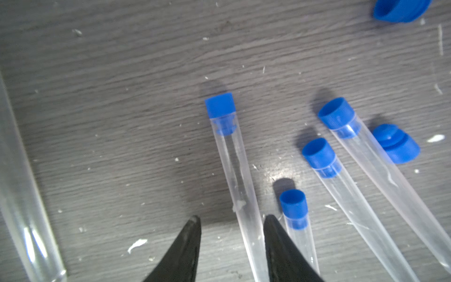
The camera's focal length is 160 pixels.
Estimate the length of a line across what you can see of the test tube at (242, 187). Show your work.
Physical span ≈ 1.6 cm
Edges: (230, 191), (253, 185)
Apparent span = sqrt((253 - 230)^2 + (191 - 185)^2) = 24 px
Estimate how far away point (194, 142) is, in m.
0.096
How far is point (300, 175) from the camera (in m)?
0.103
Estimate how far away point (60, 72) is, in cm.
8.7
